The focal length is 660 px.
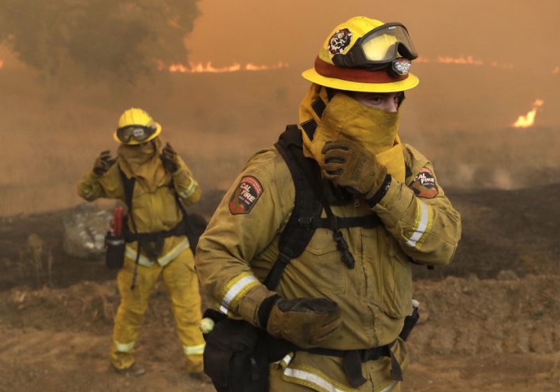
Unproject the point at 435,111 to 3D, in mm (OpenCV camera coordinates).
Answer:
(5781, -3155, 24624)

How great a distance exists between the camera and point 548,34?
24.5 meters

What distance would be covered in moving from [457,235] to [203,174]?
14890mm

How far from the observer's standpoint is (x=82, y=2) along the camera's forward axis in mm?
19957

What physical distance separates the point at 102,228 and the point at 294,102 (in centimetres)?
1376

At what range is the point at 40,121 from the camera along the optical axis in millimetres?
20471

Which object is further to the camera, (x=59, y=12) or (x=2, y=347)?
(x=59, y=12)

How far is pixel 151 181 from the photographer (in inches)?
223

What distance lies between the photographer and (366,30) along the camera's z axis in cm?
238

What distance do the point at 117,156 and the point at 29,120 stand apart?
52.1ft

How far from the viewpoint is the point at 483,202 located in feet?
35.7

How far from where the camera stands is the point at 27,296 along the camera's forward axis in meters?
7.75

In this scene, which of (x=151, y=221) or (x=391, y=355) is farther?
(x=151, y=221)

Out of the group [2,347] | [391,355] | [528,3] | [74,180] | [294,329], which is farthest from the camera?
[528,3]

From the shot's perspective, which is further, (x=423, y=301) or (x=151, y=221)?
(x=423, y=301)

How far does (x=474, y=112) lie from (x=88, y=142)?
14.0m

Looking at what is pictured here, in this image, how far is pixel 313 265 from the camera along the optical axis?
2.44 meters

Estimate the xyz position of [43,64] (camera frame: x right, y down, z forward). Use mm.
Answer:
(-7361, -4095, 20471)

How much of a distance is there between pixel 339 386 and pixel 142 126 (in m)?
3.61

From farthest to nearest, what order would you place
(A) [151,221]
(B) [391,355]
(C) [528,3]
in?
1. (C) [528,3]
2. (A) [151,221]
3. (B) [391,355]

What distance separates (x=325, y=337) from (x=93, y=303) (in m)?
5.74

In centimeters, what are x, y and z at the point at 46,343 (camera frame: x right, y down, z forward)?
(-240, 152, 687)

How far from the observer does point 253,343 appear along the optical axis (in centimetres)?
243
